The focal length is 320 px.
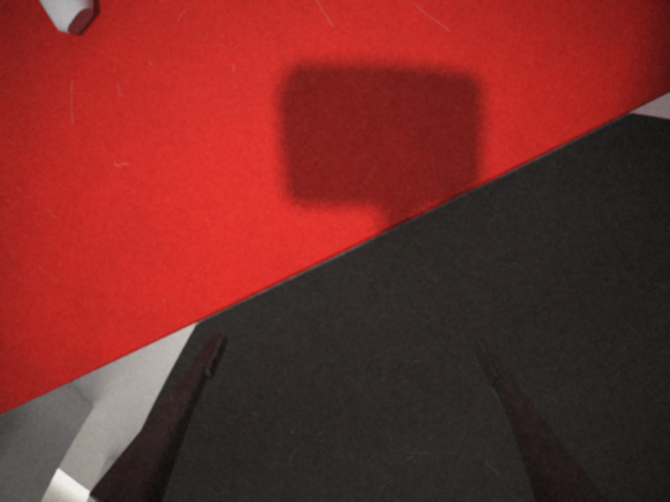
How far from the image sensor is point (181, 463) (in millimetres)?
512

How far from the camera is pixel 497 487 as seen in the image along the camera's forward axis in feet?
0.847

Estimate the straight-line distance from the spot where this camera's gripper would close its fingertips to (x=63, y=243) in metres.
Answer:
0.145

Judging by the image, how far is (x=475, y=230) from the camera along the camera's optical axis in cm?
74.6

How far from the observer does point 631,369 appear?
263mm

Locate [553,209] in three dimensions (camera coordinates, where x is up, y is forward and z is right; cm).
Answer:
(9.8, 63.5, 51.9)

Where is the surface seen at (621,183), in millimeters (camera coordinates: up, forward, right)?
(165, 549, 700)

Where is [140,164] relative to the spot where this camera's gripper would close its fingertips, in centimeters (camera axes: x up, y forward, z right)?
(7.1, -2.1, -8.1)

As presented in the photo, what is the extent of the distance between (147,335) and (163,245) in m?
0.054

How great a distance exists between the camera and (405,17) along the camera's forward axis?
84mm

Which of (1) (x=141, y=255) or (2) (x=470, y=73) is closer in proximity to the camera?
(2) (x=470, y=73)

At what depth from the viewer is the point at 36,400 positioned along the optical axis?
1.091 m

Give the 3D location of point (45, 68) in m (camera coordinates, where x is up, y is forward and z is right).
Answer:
(0.080, 0.082, -0.126)

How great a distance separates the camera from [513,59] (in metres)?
0.088

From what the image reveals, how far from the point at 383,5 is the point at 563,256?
1.967 feet

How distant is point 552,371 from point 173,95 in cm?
48.4

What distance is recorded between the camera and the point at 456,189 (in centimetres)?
10.9

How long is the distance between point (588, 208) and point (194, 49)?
0.781 m

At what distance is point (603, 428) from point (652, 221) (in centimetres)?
44.8

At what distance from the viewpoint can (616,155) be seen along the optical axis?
64.9 centimetres

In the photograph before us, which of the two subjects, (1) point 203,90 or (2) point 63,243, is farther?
(2) point 63,243

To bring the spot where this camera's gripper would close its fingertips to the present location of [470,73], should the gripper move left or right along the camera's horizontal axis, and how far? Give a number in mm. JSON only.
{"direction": "right", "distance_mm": 39}

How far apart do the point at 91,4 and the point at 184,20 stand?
0.044 meters

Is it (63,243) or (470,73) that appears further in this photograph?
(63,243)
